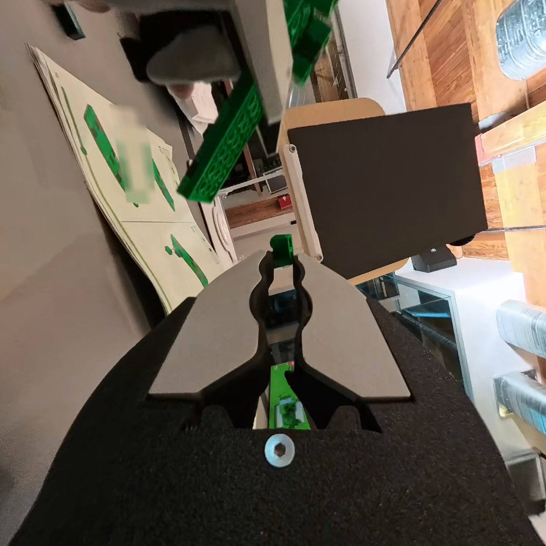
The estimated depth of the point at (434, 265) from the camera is 3.455 m.
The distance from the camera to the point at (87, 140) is 0.169 m.
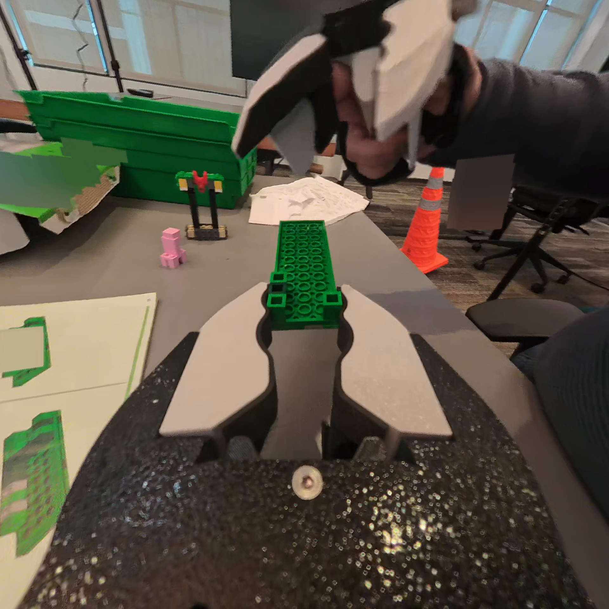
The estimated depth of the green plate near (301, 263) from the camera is 0.143 m.
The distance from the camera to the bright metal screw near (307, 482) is 0.052 m.
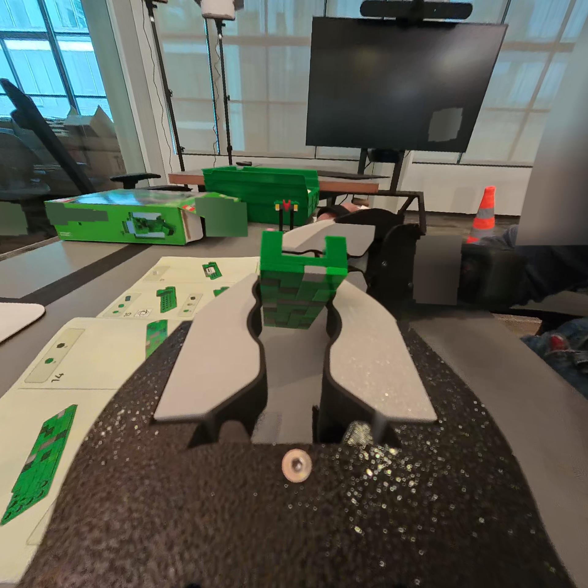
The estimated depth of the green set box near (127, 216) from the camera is 0.479 m.
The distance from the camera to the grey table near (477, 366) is 0.242 m.
